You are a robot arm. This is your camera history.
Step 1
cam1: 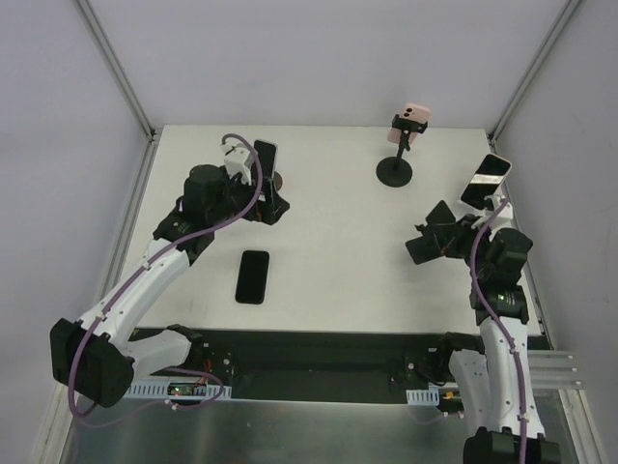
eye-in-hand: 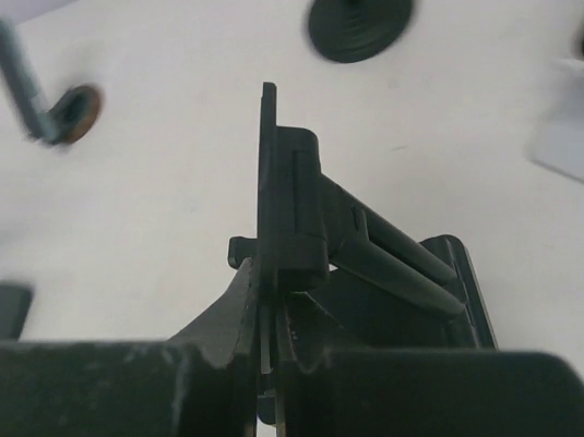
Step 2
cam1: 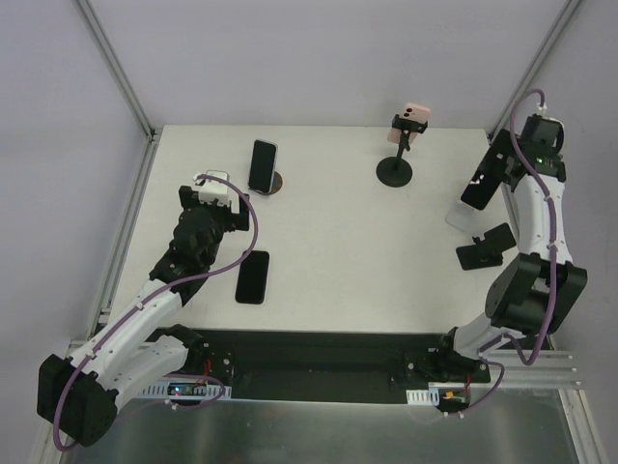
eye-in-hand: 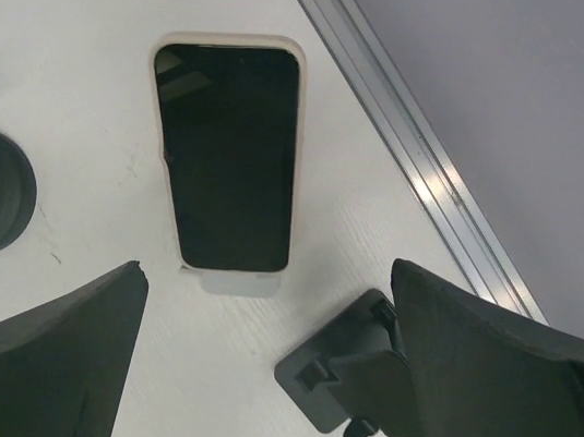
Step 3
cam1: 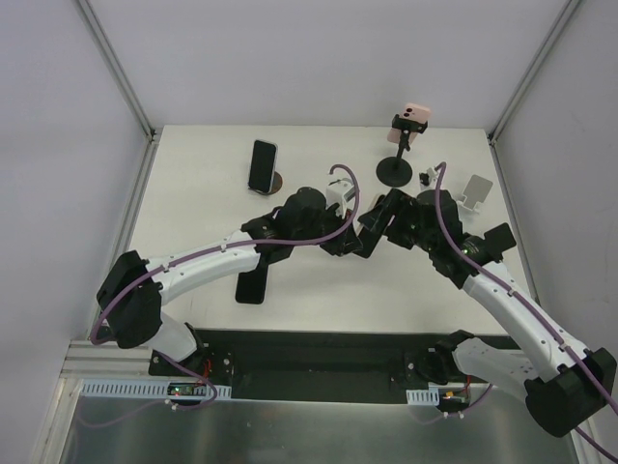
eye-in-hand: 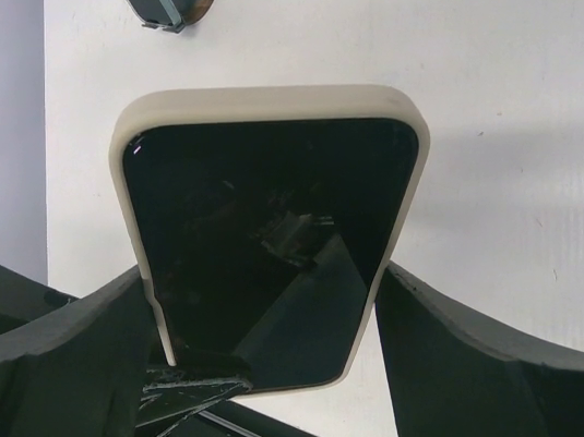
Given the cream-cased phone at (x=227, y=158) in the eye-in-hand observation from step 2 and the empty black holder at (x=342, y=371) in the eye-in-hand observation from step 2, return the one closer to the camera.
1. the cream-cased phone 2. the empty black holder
1
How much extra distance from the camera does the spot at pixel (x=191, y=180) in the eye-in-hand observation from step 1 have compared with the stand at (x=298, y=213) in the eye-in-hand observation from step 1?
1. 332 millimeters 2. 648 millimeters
1
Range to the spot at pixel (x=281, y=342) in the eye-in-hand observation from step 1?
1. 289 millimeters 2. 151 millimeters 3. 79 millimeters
3
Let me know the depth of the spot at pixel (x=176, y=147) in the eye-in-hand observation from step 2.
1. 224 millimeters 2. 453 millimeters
1
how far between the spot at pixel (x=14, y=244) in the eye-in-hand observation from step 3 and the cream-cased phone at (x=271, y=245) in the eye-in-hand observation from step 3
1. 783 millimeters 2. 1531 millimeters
1
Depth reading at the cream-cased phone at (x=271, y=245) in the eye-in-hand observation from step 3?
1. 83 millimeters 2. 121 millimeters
2
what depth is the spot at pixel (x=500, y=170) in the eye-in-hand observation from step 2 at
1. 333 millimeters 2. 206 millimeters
1
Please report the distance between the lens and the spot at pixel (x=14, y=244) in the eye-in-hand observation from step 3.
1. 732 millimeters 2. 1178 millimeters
1
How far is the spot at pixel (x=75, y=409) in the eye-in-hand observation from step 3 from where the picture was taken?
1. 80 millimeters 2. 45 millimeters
1
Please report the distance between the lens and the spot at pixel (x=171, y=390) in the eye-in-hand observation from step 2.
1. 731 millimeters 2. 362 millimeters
2
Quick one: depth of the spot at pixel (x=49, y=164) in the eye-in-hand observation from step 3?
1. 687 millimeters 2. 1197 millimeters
1
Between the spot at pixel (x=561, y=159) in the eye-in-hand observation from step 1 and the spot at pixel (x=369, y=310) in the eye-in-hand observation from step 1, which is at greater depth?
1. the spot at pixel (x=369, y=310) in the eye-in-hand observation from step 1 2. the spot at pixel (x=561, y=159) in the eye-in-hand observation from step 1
2
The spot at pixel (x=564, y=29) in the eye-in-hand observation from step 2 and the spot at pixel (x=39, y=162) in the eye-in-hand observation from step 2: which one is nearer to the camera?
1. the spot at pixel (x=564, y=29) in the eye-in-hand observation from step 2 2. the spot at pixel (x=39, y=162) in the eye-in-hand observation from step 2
1
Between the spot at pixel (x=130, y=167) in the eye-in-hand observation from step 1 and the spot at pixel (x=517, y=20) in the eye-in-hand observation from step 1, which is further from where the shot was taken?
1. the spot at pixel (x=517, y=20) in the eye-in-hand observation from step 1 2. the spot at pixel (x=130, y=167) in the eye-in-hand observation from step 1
2
